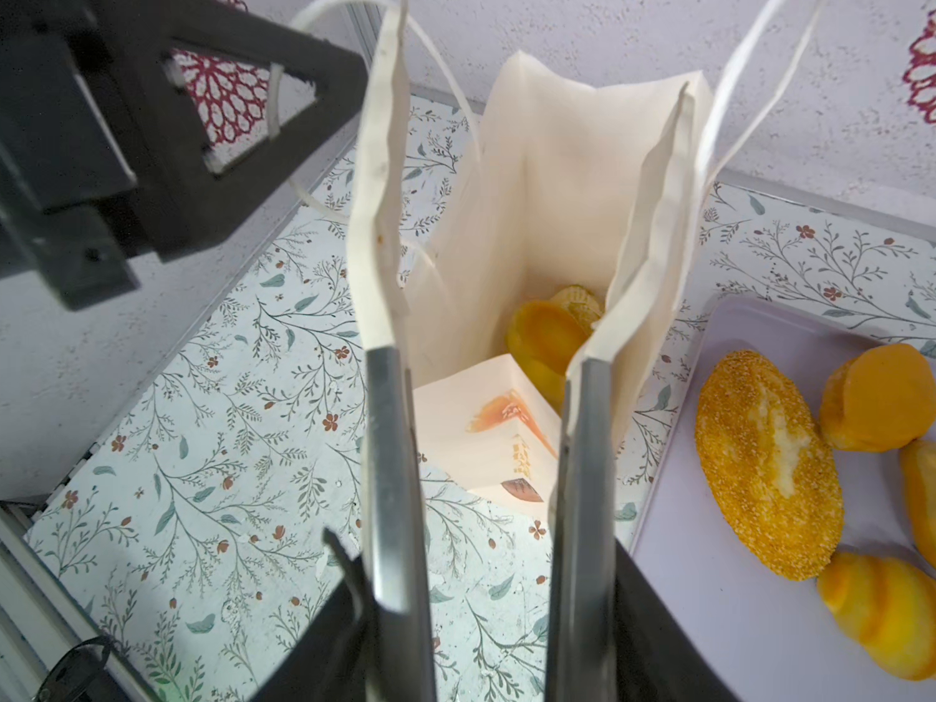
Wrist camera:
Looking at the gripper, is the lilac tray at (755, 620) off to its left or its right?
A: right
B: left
A
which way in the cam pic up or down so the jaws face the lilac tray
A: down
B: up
A
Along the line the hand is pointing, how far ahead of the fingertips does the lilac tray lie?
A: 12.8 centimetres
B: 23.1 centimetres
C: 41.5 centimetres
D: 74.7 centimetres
A
